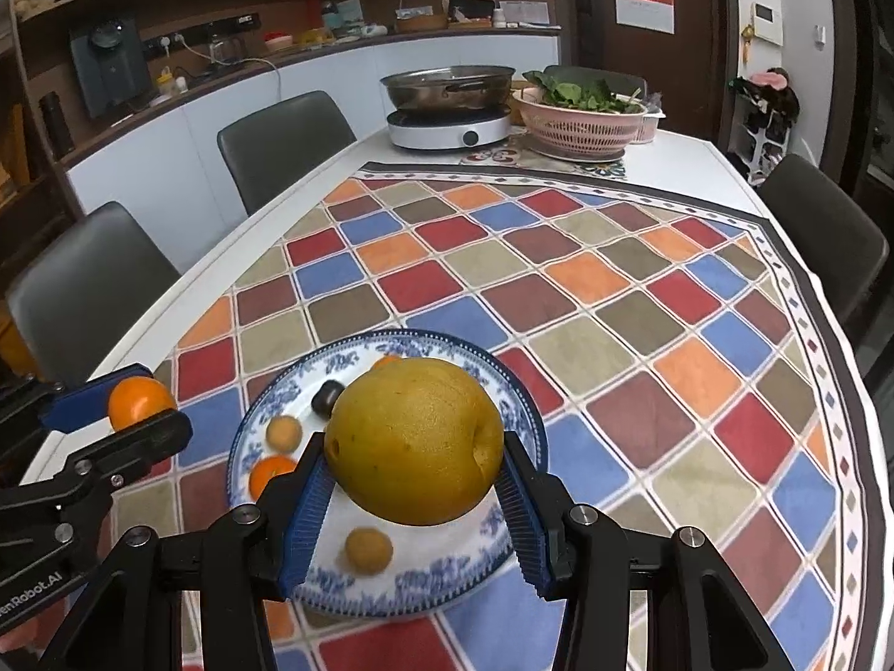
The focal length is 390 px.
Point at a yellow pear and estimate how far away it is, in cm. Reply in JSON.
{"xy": [414, 449], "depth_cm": 9.1}
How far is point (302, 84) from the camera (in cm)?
118.6
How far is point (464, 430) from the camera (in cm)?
9.6
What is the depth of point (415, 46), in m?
1.457
